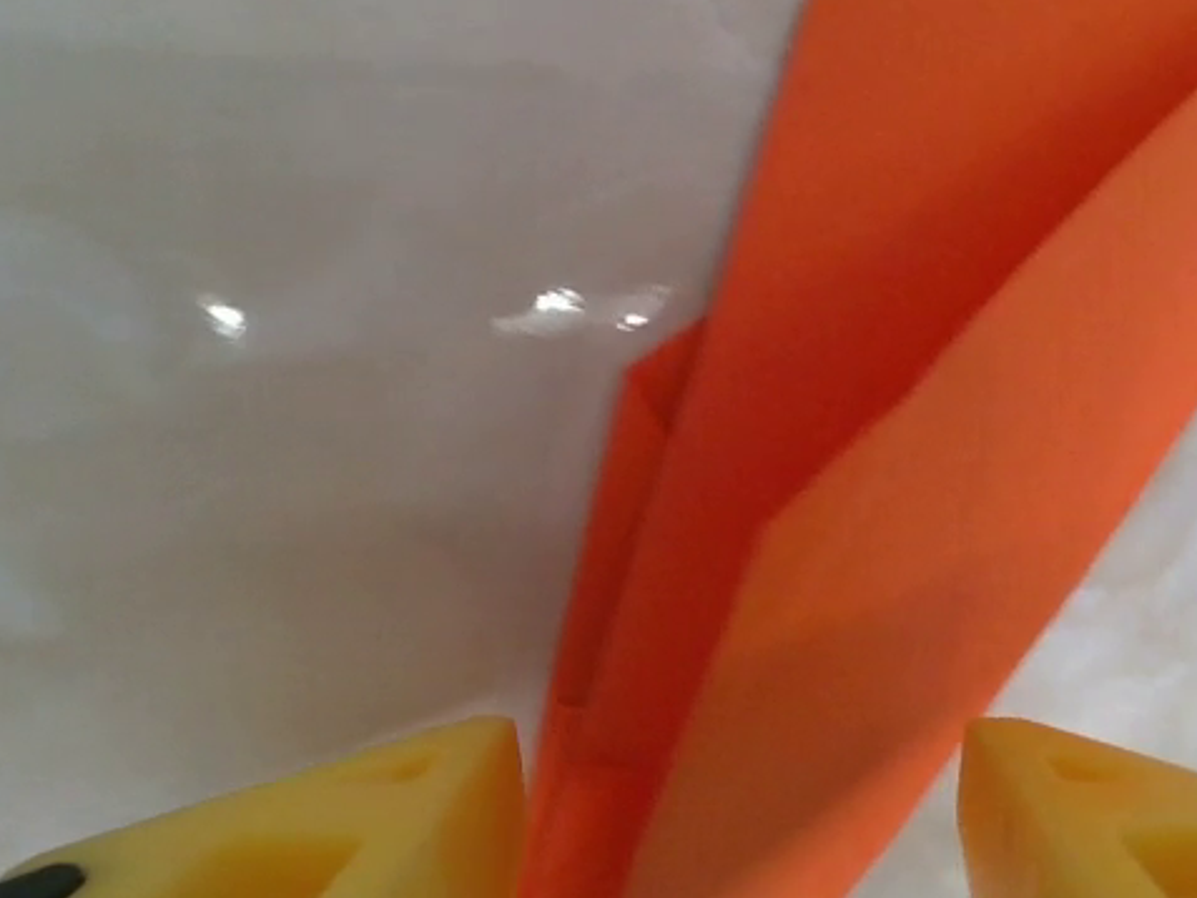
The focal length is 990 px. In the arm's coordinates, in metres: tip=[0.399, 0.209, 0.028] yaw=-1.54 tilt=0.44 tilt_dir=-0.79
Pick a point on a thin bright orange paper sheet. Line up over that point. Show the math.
Thin bright orange paper sheet: pixel (1057, 156)
Where the gripper would land: (709, 710)
Error right in the image ≈ 0.041 m
Error up in the image ≈ 0.059 m
Image right, in the arm's axes = (cos(yaw), sin(yaw)) = (cos(-1.54), sin(-1.54)) = (0.031, -1.000)
Image up, in the arm's axes = (-sin(yaw), cos(yaw)) = (1.000, 0.031)
Move = error right × image right + error up × image up = 0.041 × (0.031, -1.000) + 0.059 × (1.000, 0.031) = (0.060, -0.039) m
Target = tip + move = (0.399, 0.209) + (0.060, -0.039) = (0.459, 0.170) m
Length of the move = √(0.060² + (-0.039)²) = 0.072 m
Lined up to begin with (within 0.02 m)? 0.072 ≥ 0.02, so no
